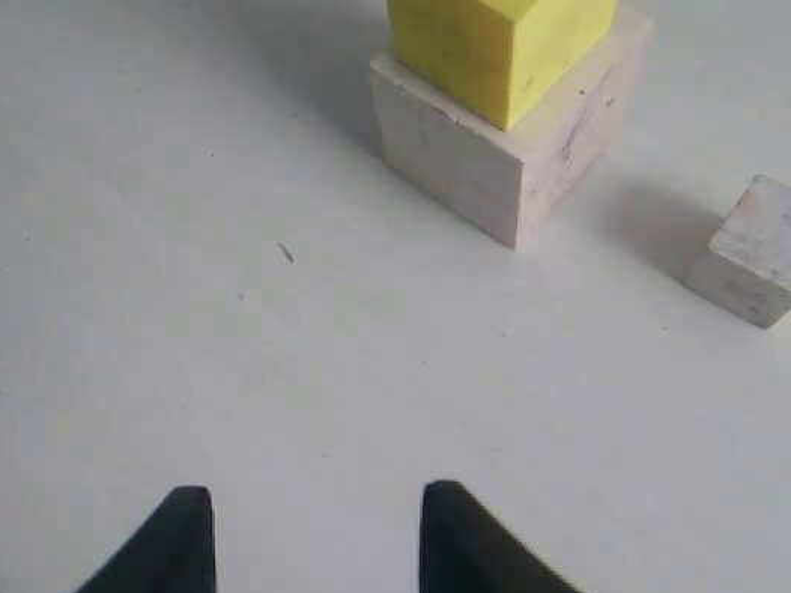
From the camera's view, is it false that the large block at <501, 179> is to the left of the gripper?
Yes.

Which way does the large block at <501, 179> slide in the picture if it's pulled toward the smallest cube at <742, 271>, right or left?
Right.

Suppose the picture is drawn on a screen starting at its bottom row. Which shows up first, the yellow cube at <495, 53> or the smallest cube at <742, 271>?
The smallest cube.

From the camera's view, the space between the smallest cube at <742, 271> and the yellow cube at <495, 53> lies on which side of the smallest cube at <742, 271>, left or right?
Left.

